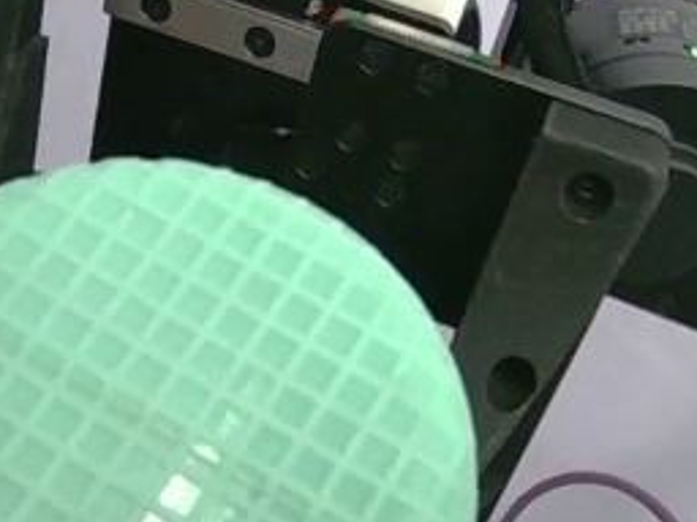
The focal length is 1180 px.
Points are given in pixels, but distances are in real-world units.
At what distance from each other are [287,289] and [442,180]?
0.141 meters

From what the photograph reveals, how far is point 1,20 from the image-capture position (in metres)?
0.199

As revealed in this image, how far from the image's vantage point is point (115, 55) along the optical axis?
0.730 ft

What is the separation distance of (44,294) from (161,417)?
0.43 inches

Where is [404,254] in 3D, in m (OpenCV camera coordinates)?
(0.010, -0.001, 0.219)

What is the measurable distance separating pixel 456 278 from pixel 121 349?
155 millimetres

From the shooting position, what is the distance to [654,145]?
0.196 metres

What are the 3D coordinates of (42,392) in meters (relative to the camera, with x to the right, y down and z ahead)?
(-0.018, 0.008, 0.066)

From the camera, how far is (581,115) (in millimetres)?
197

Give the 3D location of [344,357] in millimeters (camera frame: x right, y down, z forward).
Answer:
(0, 6, 71)

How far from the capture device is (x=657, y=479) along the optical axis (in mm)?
739

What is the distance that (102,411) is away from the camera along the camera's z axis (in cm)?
6.5

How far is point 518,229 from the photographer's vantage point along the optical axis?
7.70 inches

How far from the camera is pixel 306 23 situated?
0.700 ft

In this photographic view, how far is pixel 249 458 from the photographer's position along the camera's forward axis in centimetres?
6.6
